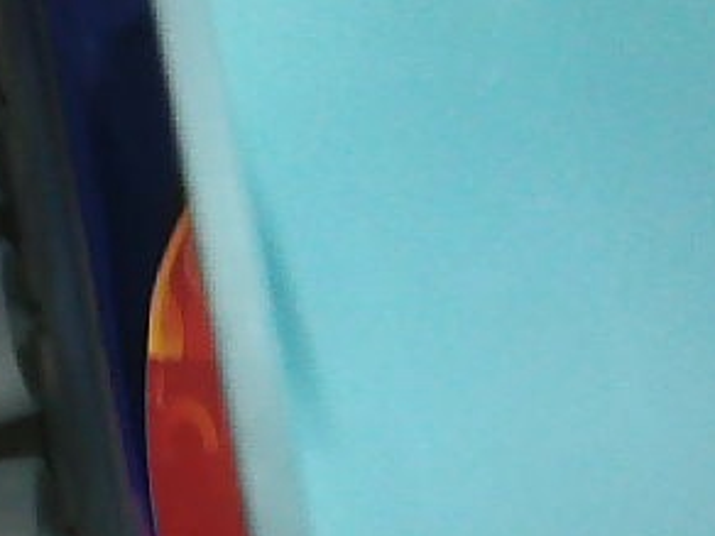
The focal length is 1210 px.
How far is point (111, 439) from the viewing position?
229 mm

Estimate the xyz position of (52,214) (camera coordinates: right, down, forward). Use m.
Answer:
(-0.059, -0.011, 0.230)

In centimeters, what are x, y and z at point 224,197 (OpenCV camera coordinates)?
(-1.2, -0.7, 11.2)

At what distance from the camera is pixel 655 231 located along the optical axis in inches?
8.48

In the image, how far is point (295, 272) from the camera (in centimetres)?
22.2

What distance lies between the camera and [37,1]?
239 millimetres

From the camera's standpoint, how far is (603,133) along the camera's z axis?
0.216 m

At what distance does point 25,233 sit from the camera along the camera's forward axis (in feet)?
0.752

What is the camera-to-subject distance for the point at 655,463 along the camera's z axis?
21.7 cm

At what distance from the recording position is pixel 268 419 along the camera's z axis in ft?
0.359

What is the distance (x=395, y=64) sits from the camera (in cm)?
22.1

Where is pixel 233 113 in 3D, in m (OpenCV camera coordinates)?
(-0.023, -0.028, 0.221)

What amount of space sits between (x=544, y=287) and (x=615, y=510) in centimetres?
4.1

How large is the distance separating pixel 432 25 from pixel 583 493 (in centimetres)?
8.8
